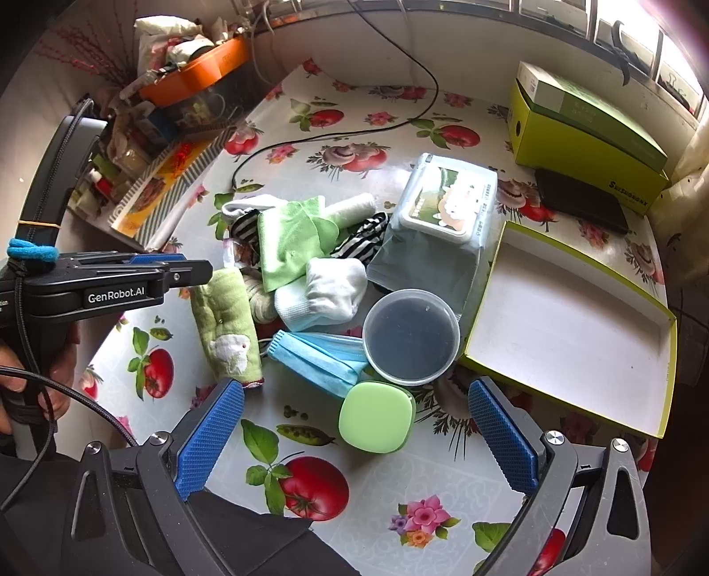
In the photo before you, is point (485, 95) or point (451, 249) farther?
point (485, 95)

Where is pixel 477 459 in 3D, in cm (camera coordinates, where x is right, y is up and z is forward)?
(10.9, -14.0, 19.3)

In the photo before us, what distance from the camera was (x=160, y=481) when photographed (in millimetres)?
48

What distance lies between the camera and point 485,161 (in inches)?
12.85

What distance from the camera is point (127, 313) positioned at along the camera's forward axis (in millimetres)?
325

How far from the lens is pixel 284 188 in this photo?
1.190 ft

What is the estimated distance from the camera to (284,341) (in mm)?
236

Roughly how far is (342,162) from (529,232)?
27.2cm

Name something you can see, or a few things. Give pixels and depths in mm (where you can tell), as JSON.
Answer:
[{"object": "green rounded case", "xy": [376, 416], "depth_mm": 171}, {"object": "clear round tub", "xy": [411, 336]}, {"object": "yellow-green box", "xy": [584, 137]}, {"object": "open box lid", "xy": [576, 328], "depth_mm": 213}]

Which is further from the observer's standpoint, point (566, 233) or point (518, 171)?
point (518, 171)

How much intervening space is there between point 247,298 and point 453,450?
232 millimetres

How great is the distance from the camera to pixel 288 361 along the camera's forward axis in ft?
0.747

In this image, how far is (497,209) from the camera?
289mm

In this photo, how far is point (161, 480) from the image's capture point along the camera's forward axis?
48 millimetres

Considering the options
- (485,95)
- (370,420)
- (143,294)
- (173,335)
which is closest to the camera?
(143,294)

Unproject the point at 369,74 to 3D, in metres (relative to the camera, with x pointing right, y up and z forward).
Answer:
(0.032, 0.482, 0.431)

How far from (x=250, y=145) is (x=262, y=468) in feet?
1.641

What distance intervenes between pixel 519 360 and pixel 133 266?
0.308 meters
